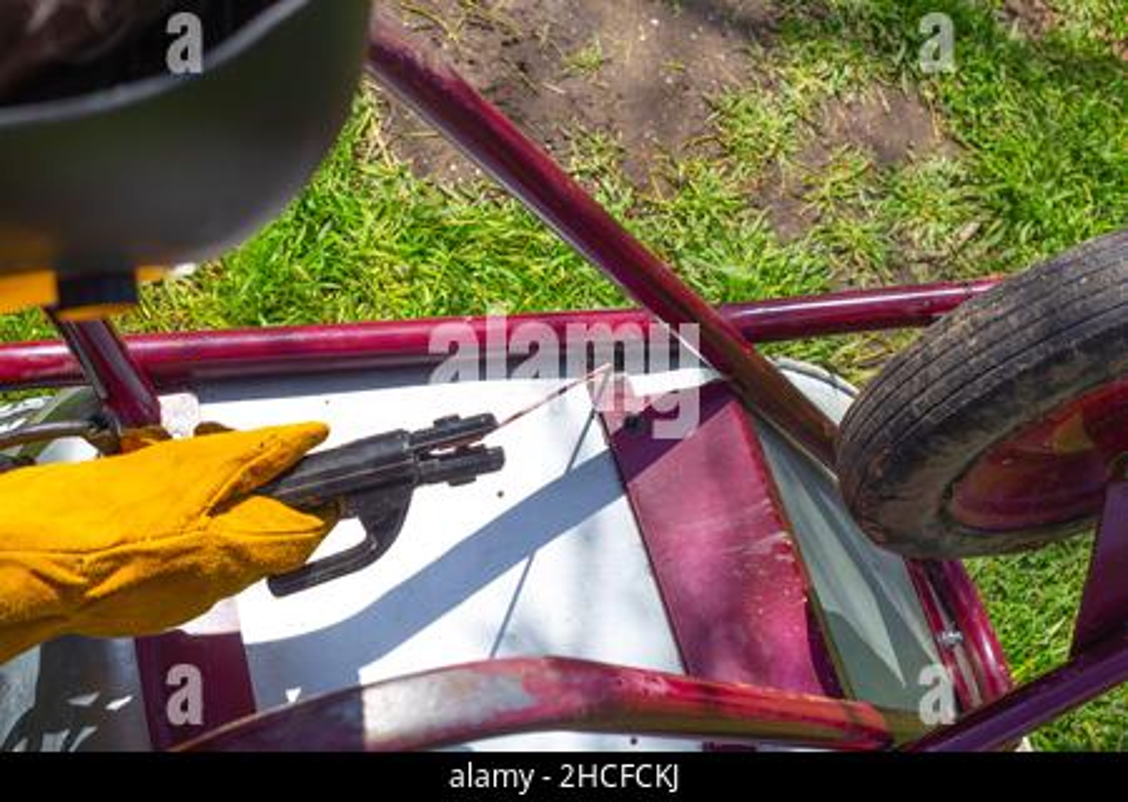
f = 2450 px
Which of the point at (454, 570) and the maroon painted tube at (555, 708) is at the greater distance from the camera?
The point at (454, 570) is deeper.
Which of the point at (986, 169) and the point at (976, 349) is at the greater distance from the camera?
The point at (986, 169) is deeper.
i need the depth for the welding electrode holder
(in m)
It's 1.44 metres away.
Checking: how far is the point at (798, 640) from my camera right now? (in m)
About 1.59 metres.
